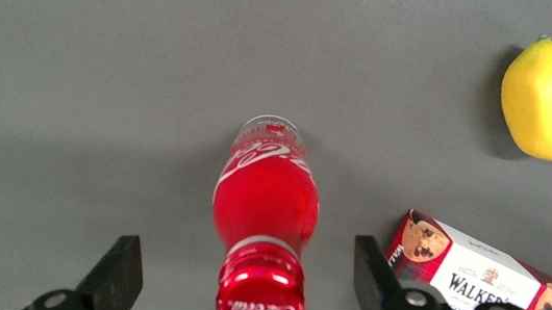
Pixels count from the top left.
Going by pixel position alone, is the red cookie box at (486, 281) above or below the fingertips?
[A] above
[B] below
B
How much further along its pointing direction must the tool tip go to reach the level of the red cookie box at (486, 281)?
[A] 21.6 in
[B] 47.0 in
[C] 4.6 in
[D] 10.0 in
C
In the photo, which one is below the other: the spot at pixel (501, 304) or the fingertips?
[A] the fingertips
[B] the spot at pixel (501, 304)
B
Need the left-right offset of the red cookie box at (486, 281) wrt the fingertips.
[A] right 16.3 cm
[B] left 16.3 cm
A
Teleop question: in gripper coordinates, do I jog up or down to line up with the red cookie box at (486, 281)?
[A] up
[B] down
B
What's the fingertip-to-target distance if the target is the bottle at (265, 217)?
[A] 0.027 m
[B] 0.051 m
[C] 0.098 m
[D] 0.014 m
D
